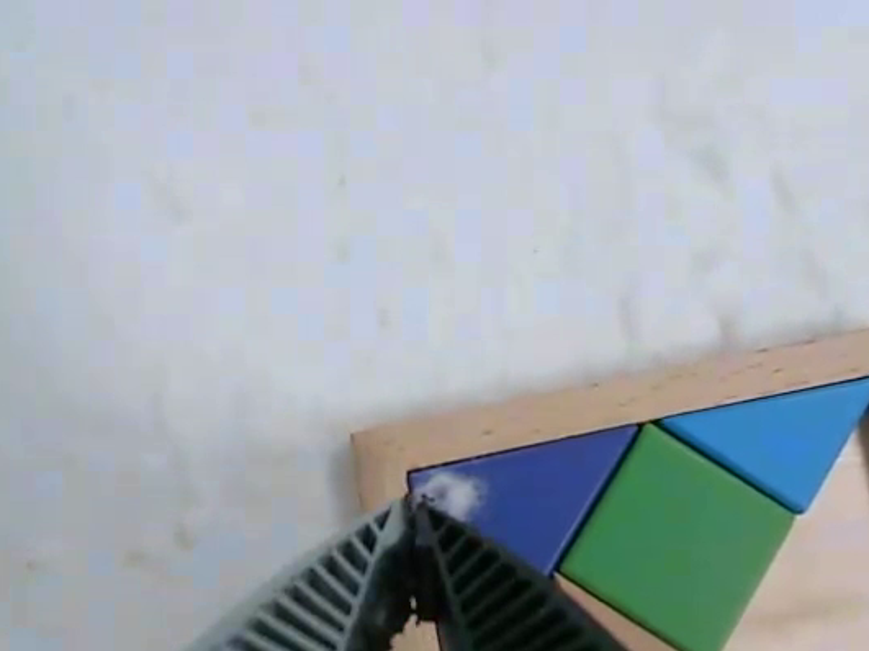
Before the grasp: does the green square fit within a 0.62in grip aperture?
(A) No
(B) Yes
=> (A) No
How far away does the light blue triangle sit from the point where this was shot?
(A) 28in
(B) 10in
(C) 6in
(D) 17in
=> (C) 6in
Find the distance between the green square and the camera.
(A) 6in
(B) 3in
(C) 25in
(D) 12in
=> (A) 6in
